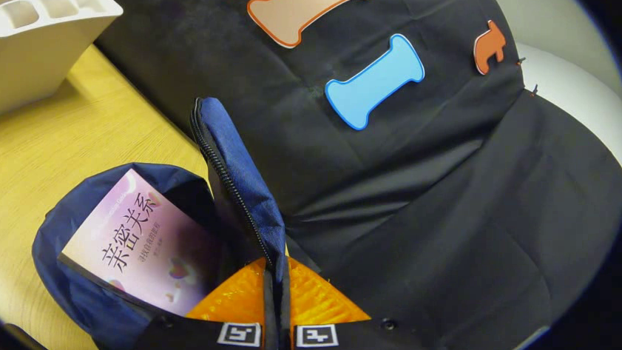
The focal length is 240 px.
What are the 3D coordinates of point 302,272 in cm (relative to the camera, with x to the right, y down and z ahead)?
(-0.4, 6.3, 12.4)

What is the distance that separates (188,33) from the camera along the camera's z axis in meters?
0.389

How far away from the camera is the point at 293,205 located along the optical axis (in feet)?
2.418

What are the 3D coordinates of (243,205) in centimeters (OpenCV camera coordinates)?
(-3.6, 1.9, 12.5)

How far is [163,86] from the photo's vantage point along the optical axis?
46.0 cm

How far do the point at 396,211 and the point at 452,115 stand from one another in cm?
44.5

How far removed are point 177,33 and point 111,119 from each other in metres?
0.274

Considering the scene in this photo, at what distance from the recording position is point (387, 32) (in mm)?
462

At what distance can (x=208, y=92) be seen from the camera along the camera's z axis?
0.491 metres

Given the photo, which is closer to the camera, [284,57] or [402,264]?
[284,57]

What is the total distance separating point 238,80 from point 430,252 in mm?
879

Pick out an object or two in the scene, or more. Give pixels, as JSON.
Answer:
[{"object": "bookshelf", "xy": [21, 40]}, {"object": "yellow wooden table", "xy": [29, 167]}, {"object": "pink book", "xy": [140, 251]}]

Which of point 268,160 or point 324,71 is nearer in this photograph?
point 324,71

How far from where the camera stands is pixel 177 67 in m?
0.438

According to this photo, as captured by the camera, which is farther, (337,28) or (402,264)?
(402,264)

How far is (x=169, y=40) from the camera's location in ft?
1.276

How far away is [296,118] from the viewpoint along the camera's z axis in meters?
0.569

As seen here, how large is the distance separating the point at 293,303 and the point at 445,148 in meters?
0.817
